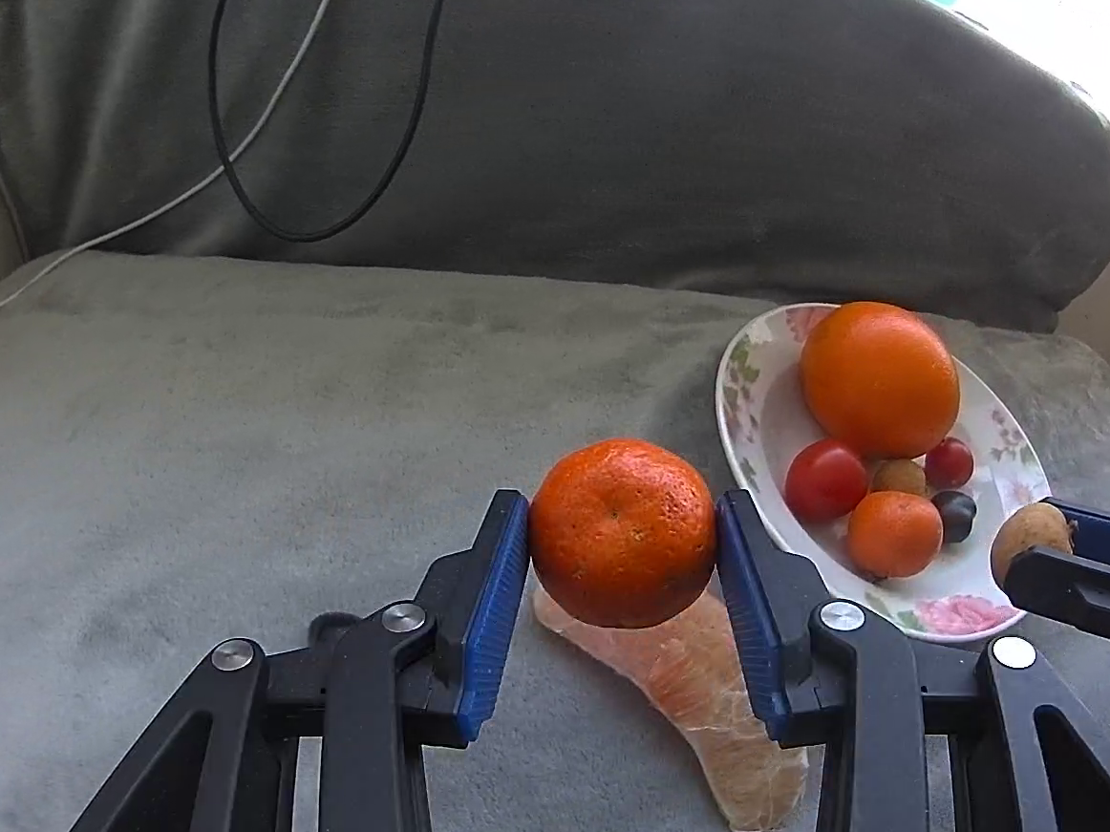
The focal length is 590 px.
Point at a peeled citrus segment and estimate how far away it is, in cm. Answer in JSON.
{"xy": [684, 665], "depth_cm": 15.2}
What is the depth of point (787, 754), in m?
0.138
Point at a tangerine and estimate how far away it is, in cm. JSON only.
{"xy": [621, 514], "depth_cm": 11.0}
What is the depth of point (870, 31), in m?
0.248
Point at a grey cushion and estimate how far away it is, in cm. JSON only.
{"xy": [159, 458], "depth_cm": 16.3}
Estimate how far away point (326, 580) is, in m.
0.159
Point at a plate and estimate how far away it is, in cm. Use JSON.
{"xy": [949, 601], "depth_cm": 18.4}
